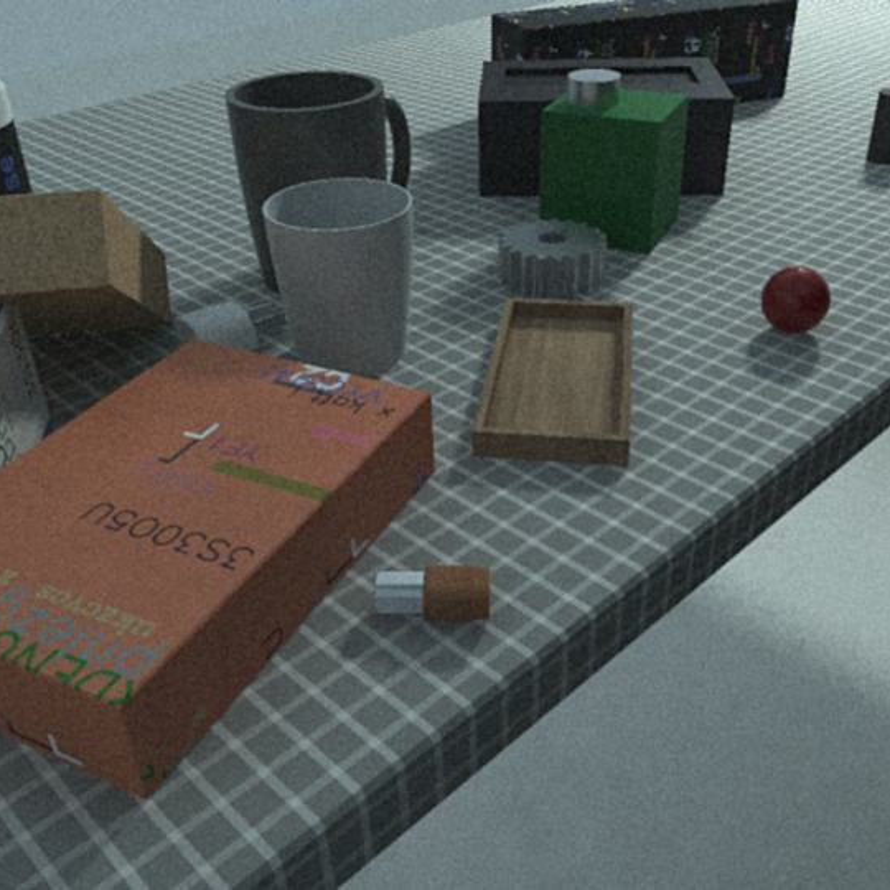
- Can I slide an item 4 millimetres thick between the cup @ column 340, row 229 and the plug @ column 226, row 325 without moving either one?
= Yes.
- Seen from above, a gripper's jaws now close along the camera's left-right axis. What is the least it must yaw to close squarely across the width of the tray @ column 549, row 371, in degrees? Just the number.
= 10
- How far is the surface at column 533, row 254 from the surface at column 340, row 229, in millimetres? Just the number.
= 127
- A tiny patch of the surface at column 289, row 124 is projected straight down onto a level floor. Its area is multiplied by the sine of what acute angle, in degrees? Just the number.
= 0
